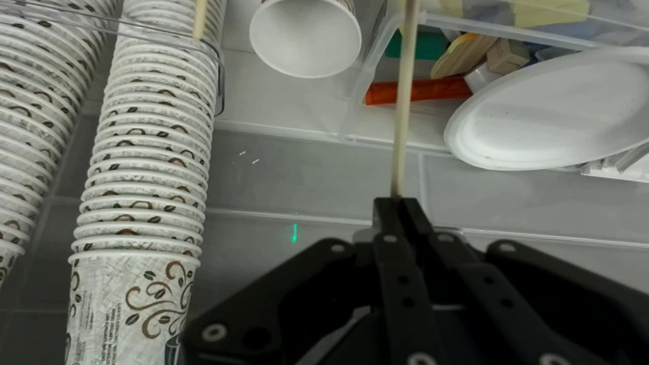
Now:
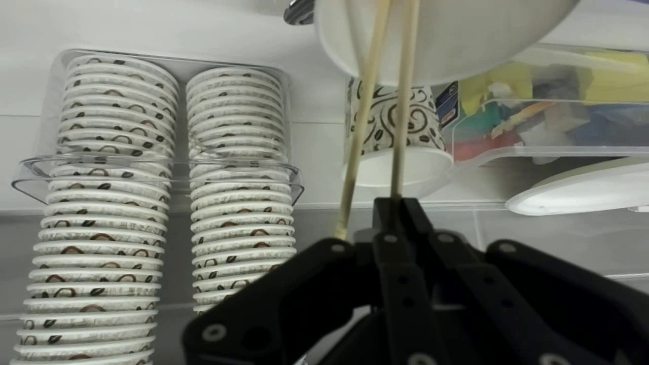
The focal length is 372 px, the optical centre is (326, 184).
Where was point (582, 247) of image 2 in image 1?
[532, 210]
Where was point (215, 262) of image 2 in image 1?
[115, 114]
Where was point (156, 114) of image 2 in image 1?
out of view
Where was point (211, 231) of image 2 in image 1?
[118, 86]
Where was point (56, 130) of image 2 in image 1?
out of view
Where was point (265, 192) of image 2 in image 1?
[181, 62]
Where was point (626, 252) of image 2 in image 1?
[579, 221]
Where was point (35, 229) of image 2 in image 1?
out of view
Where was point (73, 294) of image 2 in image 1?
out of view
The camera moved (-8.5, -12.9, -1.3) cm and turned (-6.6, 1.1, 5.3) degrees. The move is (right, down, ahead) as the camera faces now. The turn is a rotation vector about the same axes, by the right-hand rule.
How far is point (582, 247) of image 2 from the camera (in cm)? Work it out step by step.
In image 1: (532, 210)
Lens distortion: small
Corrected for the turn = (532, 210) rotated by (6.6, -1.1, -5.3) degrees = (523, 148)
Shift in y = 148 - 247 = -99 px
Pixels from centre = 148 - 184 = -36 px
Depth = (focal length × move down - pixels from centre × move ahead) / shift = (372 × (-12.9) - (-36) × (-1.3)) / (-99) = (-4798.8 - 46.8) / (-99) = -4845.6 / (-99) = 48.9 cm
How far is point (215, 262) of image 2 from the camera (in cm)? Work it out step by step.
In image 1: (115, 114)
Lens distortion: small
Corrected for the turn = (115, 114) rotated by (6.6, -1.1, -5.3) degrees = (92, 89)
Shift in y = 89 - 262 = -173 px
Pixels from centre = 89 - 184 = -95 px
Depth = (focal length × move down - pixels from centre × move ahead) / shift = (372 × (-12.9) - (-95) × (-1.3)) / (-173) = (-4798.8 - 123.5) / (-173) = -4922.3 / (-173) = 28.5 cm
